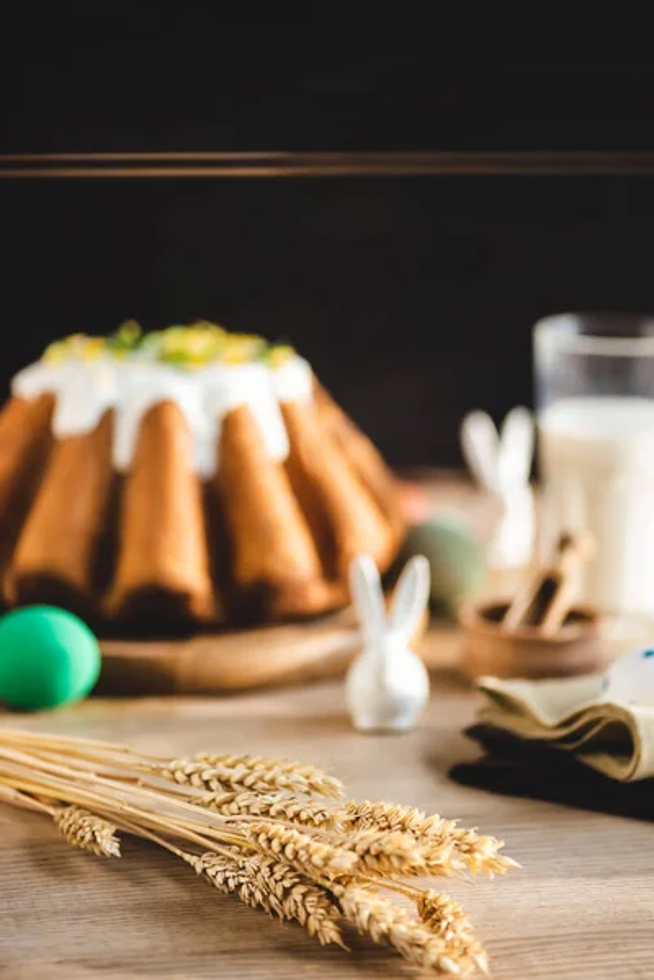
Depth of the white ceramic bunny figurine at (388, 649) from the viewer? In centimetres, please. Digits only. 101.7
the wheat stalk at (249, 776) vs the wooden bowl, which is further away wooden bowl
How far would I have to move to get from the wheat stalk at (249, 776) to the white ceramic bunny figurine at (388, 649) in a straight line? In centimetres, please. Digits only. 20.4
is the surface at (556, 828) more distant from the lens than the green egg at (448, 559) no
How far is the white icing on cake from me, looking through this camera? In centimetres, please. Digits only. 111.3
